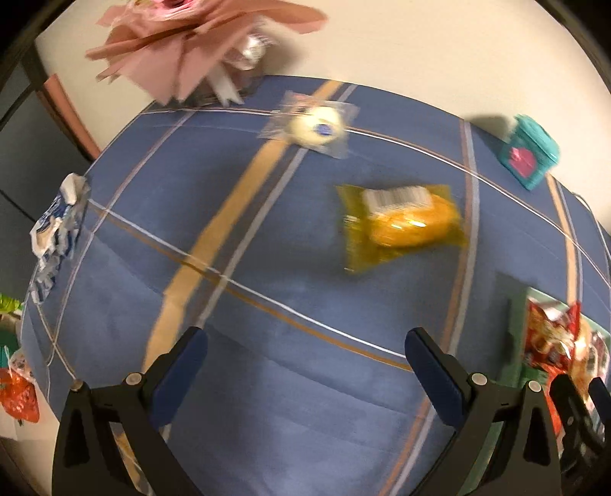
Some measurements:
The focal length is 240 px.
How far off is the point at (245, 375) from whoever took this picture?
159 mm.
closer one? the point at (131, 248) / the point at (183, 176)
The point at (131, 248).
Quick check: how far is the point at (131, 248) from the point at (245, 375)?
188 mm.
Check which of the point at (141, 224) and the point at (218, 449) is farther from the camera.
The point at (141, 224).
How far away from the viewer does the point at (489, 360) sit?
146 mm.
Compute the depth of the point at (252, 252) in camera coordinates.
199 mm.
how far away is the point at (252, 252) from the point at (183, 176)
148 mm.
